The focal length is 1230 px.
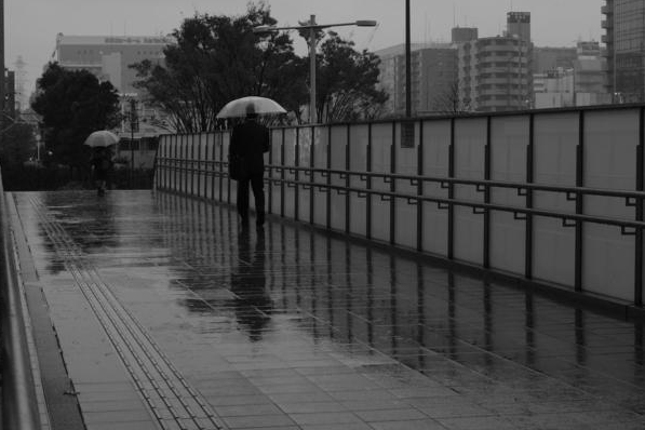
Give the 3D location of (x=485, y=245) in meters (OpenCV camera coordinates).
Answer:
(1.69, 0.32, 12.67)

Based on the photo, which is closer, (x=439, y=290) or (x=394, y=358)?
(x=394, y=358)

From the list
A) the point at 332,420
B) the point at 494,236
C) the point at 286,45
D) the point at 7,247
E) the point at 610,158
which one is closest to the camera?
the point at 7,247

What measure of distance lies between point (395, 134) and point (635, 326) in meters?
7.13

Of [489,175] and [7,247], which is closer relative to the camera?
[7,247]

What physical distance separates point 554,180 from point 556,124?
0.52 meters

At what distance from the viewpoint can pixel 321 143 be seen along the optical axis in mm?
19587

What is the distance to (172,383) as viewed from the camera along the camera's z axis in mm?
6802

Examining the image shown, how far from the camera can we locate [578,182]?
35.4 ft

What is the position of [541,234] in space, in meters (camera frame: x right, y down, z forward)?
(2.05, 0.19, 11.48)

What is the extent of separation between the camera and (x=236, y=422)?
19.1 feet

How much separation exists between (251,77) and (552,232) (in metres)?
38.5

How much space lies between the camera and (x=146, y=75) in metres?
54.2

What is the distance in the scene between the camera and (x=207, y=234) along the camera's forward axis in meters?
18.3

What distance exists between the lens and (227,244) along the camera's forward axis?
53.9 feet

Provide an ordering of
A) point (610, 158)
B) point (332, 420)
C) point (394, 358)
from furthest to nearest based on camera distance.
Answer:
point (610, 158), point (394, 358), point (332, 420)

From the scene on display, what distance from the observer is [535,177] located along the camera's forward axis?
11.7m

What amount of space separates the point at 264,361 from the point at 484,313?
2.80m

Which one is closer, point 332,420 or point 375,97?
point 332,420

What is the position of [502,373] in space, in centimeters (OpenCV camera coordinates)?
(105, 92, 712)

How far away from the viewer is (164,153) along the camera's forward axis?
38.6 meters

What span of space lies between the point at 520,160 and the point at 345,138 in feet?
21.0

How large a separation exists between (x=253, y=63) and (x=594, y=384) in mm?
44108
